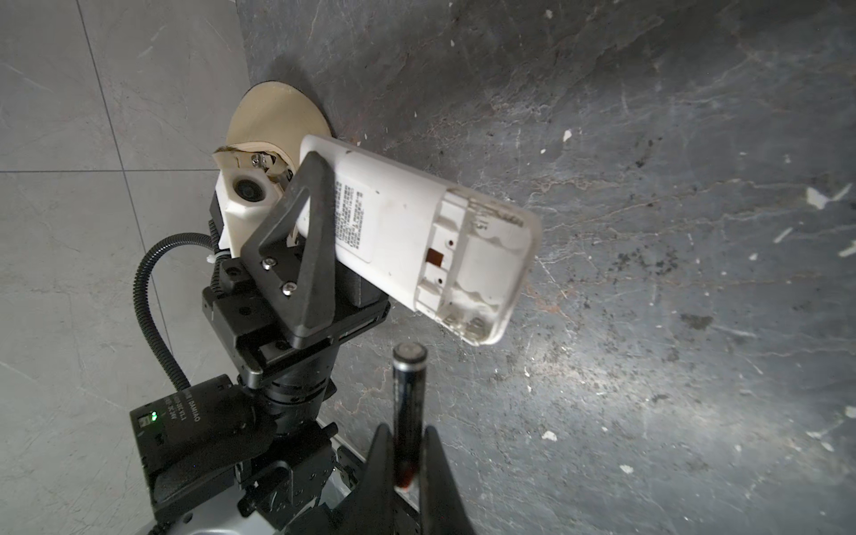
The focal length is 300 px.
Which way should you move, and how far in each direction, so you point directly at the slim dark battery? Right: 0.001 meters, up: 0.018 meters
How far is the slim dark battery from me, looking through this camera? 0.081 meters
